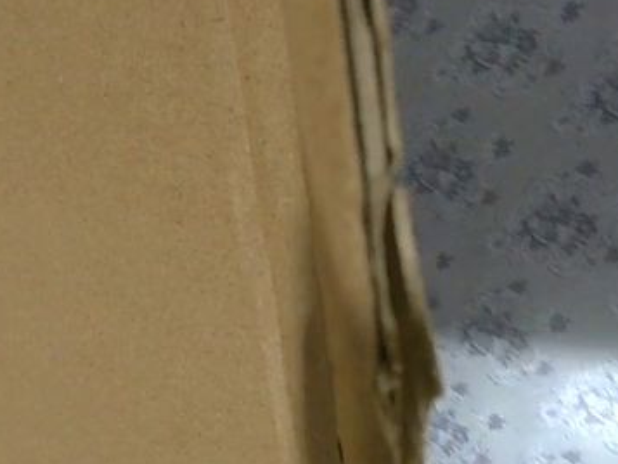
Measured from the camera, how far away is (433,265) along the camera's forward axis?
461 mm

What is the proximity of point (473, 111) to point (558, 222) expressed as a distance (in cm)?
8.9

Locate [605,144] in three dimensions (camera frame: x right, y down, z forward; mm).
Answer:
(171, -51, 381)

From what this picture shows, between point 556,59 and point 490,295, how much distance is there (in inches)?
5.98

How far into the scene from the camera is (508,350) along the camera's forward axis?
433mm

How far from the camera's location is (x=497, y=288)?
0.433 m

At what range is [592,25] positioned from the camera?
378 millimetres

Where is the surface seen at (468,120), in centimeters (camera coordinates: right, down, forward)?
(10.2, -7.1, 43.2)

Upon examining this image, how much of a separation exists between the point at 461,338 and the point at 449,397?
4.6cm

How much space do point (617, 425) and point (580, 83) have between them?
208mm

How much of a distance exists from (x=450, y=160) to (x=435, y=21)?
8.9 cm

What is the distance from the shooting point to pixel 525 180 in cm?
41.3

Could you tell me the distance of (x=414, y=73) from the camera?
1.479 feet

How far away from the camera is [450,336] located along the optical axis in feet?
1.506

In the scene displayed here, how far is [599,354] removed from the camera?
396mm

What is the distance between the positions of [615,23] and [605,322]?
0.568ft

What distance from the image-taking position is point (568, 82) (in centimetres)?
39.0

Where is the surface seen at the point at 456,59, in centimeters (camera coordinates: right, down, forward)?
(9.4, -10.9, 43.2)
